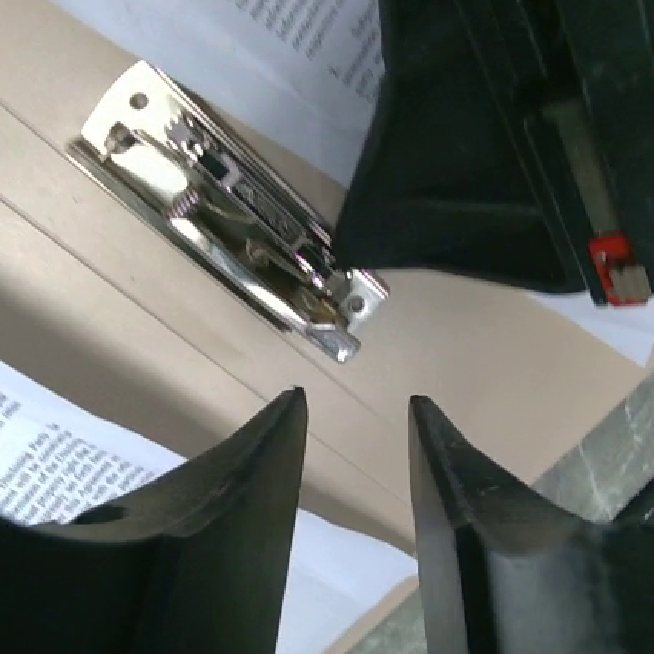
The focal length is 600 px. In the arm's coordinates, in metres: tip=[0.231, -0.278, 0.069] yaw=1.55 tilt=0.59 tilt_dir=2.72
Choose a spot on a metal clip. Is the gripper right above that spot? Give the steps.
Metal clip: pixel (154, 145)
Going straight down, the gripper lands at: (320, 333)
Offset right in the picture ~ -0.046 m
Offset up in the picture ~ 0.060 m
Picture right, in the arm's axes = (cos(yaw), sin(yaw)) = (cos(1.55), sin(1.55)) = (0.021, 1.000)
Picture up, in the arm's axes = (-sin(yaw), cos(yaw)) = (-1.000, 0.021)
Move = offset right * picture right + offset up * picture up = -0.046 * (0.021, 1.000) + 0.060 * (-1.000, 0.021) = (-0.061, -0.045) m
Goal = tip + move = (0.231, -0.278) + (-0.061, -0.045) = (0.170, -0.323) m
Distance to move = sqrt((-0.061)**2 + (-0.045)**2) = 0.076 m
Lined up (within 0.02 m)? 0.076 >= 0.02, so no
